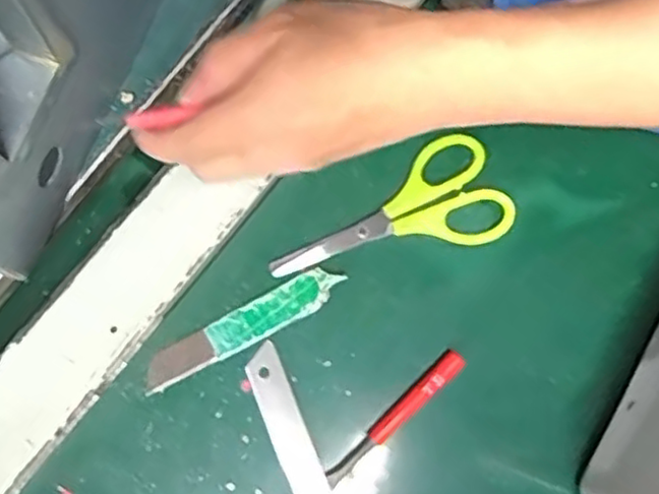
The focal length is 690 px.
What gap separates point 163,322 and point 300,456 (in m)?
0.097

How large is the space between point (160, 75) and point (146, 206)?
8.5 cm

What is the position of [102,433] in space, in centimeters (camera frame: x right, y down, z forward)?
(-11.5, 9.4, 34.3)

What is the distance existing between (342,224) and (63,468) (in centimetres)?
18.8

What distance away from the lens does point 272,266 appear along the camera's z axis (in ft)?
1.188

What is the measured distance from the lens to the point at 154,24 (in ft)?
1.279

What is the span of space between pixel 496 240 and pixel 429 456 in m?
0.116

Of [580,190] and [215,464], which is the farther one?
[580,190]

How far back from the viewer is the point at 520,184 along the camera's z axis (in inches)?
14.98

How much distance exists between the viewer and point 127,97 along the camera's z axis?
1.250 ft

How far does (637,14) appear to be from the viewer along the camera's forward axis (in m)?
0.220

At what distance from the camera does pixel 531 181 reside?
0.381 meters

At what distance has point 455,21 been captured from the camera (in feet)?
0.753

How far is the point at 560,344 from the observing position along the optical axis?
0.373m

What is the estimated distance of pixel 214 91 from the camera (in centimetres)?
25.4

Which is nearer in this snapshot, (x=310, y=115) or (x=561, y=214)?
(x=310, y=115)

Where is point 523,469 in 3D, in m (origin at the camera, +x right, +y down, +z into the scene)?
(0.096, 0.110, 0.364)

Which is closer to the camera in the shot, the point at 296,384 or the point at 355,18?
the point at 355,18

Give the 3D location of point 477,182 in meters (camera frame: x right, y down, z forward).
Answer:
(0.079, -0.035, 0.378)

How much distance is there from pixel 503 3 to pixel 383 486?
24.2cm

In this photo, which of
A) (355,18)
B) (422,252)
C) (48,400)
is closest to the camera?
(355,18)

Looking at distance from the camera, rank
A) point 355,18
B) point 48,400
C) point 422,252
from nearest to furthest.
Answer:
point 355,18
point 48,400
point 422,252

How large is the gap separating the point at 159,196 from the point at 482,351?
18.6 centimetres
